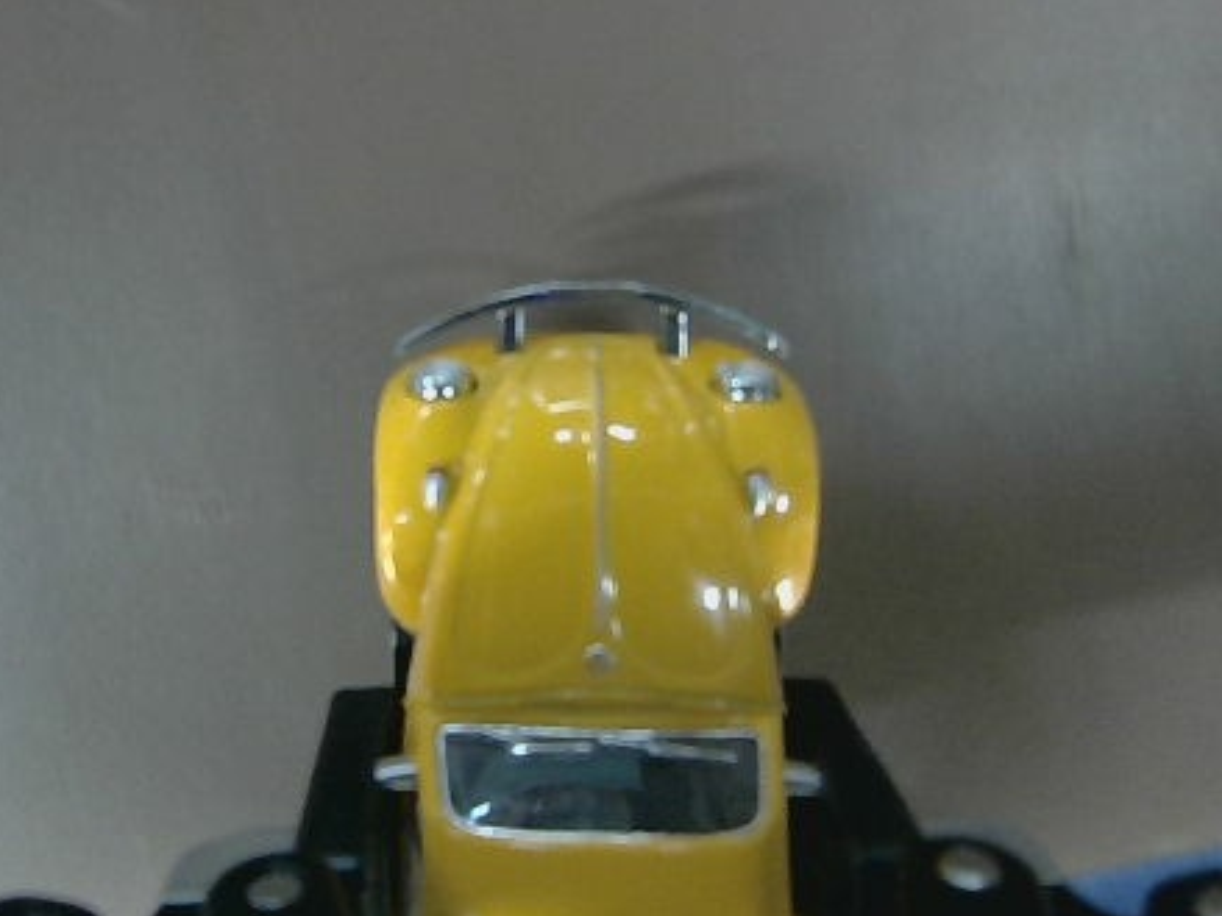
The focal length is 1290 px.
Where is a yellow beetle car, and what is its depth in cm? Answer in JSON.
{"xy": [597, 466], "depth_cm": 13.1}
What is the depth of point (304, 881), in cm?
11.3
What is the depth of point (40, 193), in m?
0.177
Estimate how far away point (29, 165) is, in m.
0.177
